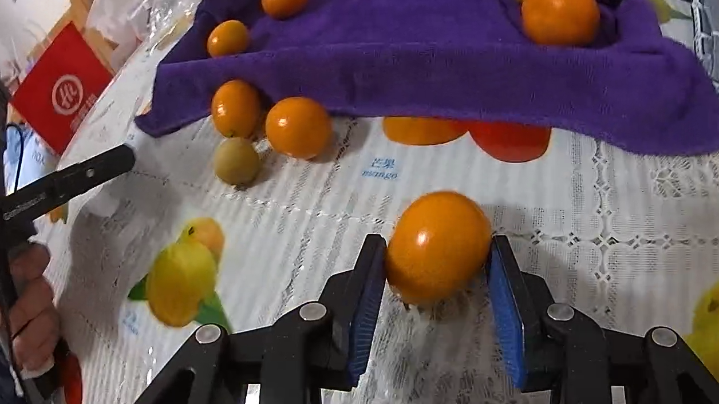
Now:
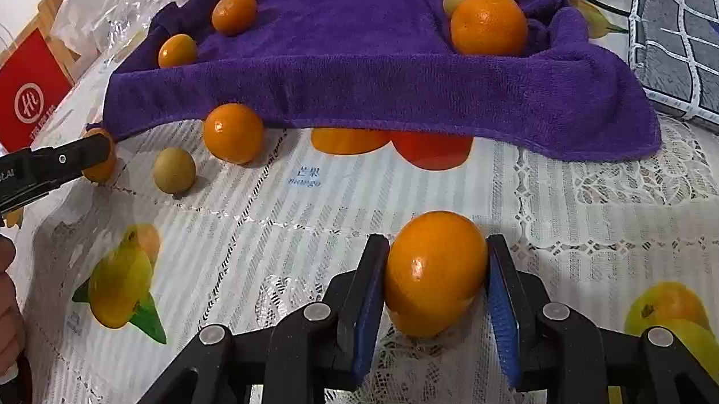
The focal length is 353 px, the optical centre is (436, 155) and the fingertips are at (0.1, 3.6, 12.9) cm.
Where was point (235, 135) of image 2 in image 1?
[300, 130]
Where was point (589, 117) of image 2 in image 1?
[663, 110]
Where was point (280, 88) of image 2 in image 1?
[347, 77]
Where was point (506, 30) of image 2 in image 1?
[580, 19]
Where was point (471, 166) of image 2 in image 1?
[551, 158]
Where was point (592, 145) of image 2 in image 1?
[665, 138]
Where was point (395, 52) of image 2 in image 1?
[463, 38]
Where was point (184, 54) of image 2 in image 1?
[235, 40]
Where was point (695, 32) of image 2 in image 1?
out of view
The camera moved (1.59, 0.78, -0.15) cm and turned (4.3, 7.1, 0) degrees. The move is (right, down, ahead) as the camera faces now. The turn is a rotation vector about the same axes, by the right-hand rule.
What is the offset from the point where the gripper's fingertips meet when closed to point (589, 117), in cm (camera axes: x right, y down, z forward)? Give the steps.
Same point in image 1: (663, 110)
Lens distortion: too large to triangulate
Estimated depth: about 14.2 cm
Right of the camera: about 6.6 cm
Down from the camera: about -1.7 cm
From the fingertips = (right, down, depth) - fingertips = (6.6, -1.7, 14.2) - (0.1, 3.6, 12.9) = (6.5, -5.3, 1.3) cm
Between the fingers? no
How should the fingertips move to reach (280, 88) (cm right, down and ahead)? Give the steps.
Same point in image 1: (347, 77)
Lens distortion: too large to triangulate
Estimated depth: about 16.4 cm
Right of the camera: about -7.9 cm
Down from the camera: about -3.4 cm
From the fingertips = (right, down, depth) - fingertips = (-7.9, -3.4, 16.4) - (0.1, 3.6, 12.9) = (-8.0, -7.0, 3.5) cm
Between the fingers? no
